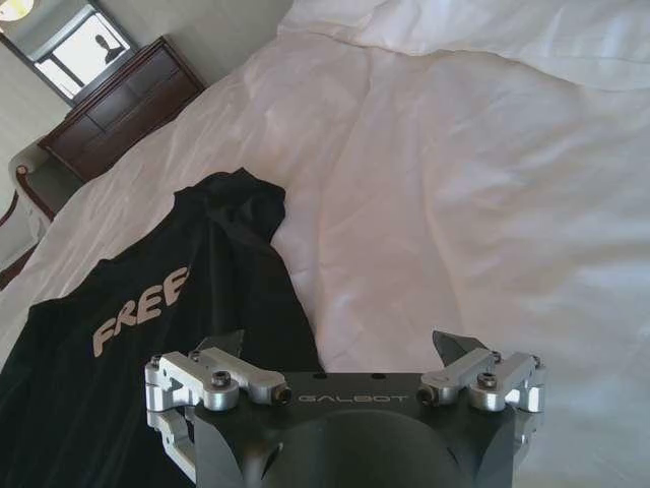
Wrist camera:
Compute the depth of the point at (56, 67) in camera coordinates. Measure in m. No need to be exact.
2.89m.
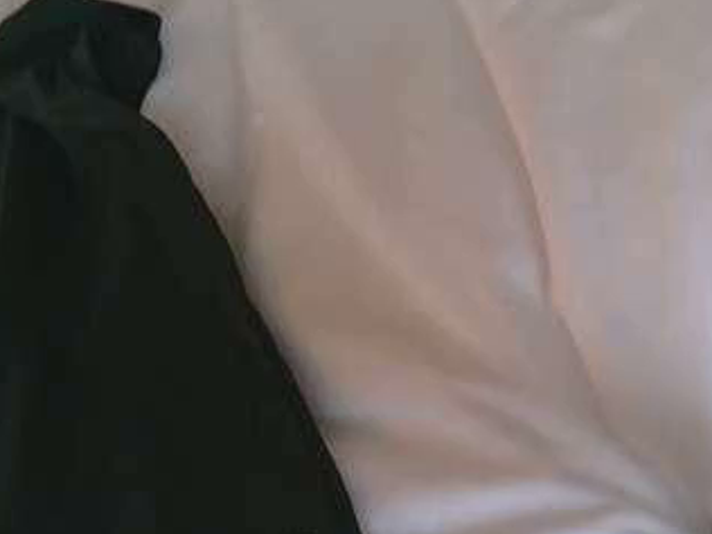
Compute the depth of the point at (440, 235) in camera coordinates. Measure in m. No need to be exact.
0.27m.
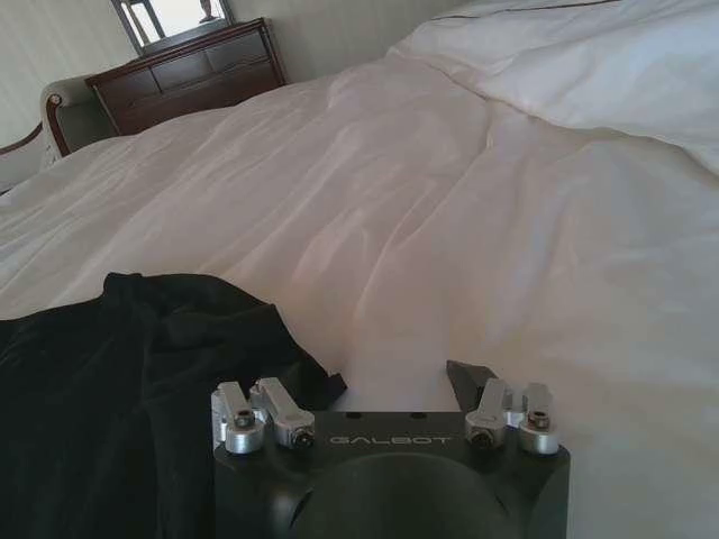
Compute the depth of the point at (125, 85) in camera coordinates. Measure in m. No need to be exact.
2.66m.
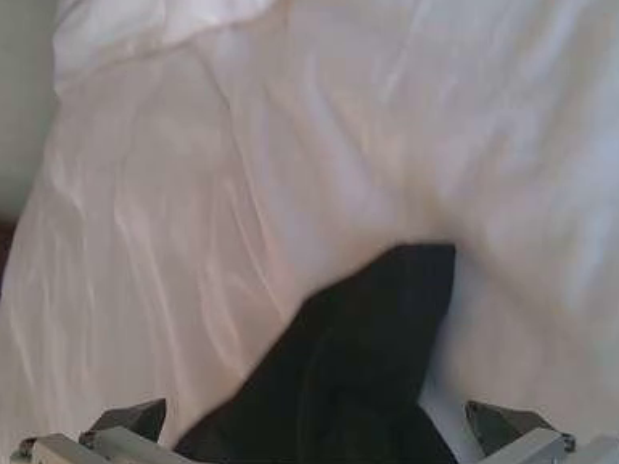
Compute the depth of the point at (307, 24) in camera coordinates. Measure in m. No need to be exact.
0.45m.
